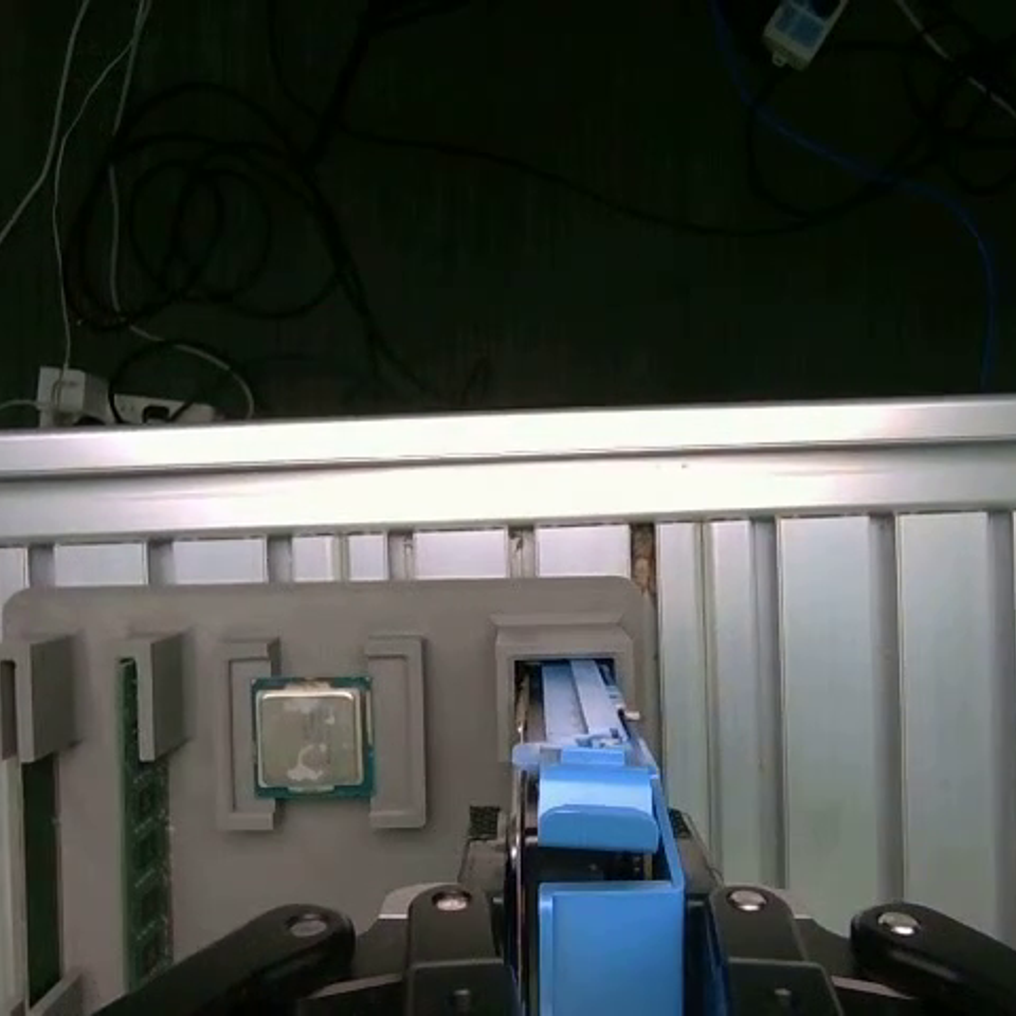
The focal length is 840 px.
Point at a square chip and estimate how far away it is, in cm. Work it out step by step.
Pixel: (314, 731)
Edge pixels: (311, 681), (314, 795)
Size in the image = √((314 - 311)² + (795 - 681)²) = 114 px
Actual size ≈ 3.5 cm
Distance = focal length × actual size / size in the image = 840 × 3.5 / 114 = 25.8 cm
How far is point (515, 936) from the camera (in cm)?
12.2
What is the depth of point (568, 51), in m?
1.10
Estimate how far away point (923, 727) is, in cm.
27.9
